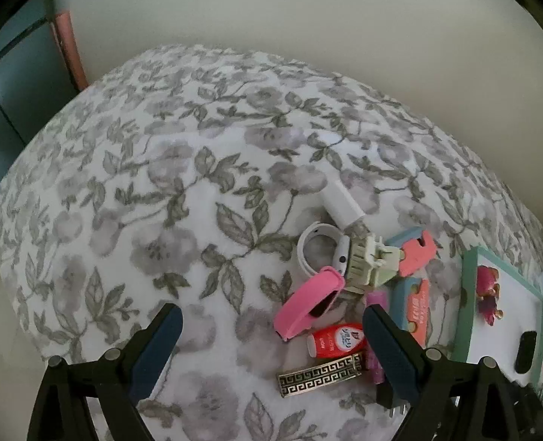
What's the z-distance of the point at (370,195) from the camera? (in mm) Answer: 256
how far away is the point at (241,115) from the camera in this shot
(in mm) Answer: 313
Quick sanity check: the point at (134,70) more than 700 millimetres out from the camera? Yes or no? Answer: No
Next: the point at (276,100) or the point at (327,51), which is closer to the camera? Answer: point at (276,100)
what is distance of the point at (360,116) to the camera
(in mm) Answer: 333
How far into the scene is the point at (213,280), counting from the camera? (in mm) Answer: 198
how far away is the point at (276,100) from the point at (370,195)
(in mm) Answer: 212
